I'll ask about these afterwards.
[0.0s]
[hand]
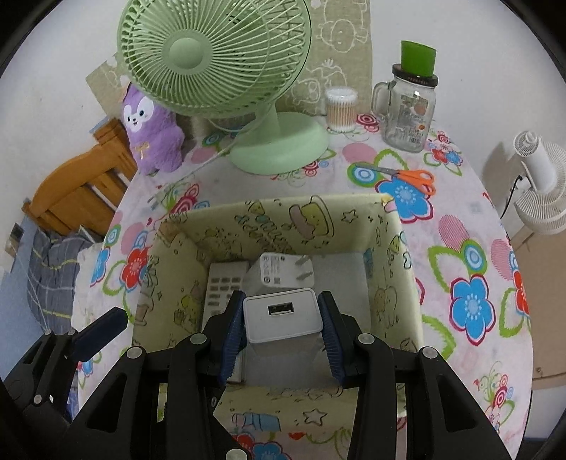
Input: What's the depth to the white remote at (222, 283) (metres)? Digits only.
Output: 0.213
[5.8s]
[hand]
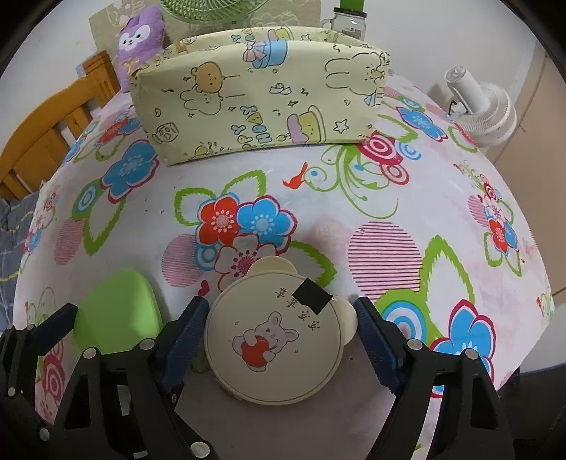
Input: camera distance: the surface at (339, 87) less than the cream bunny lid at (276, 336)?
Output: No
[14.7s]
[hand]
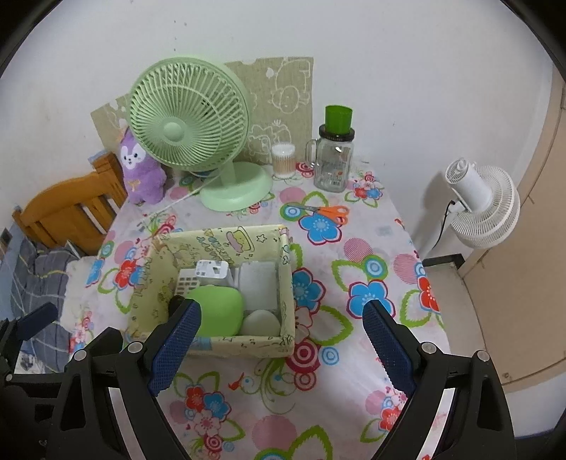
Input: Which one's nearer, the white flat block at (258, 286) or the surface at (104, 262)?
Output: white flat block at (258, 286)
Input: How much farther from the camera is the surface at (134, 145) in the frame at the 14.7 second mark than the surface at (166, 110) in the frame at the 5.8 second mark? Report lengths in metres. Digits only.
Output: 0.279
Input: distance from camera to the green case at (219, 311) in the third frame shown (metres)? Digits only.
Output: 0.257
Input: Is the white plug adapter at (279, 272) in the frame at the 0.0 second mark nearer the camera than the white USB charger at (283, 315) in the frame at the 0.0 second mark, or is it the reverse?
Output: white USB charger
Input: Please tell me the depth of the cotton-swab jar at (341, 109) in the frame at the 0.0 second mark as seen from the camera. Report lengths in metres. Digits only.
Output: 0.308
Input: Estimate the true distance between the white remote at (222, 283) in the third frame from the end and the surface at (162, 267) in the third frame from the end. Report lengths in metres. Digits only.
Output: 0.067
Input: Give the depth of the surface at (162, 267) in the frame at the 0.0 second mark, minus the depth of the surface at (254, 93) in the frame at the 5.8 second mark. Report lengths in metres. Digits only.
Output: 0.039
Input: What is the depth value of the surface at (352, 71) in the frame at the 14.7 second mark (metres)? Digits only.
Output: 0.368
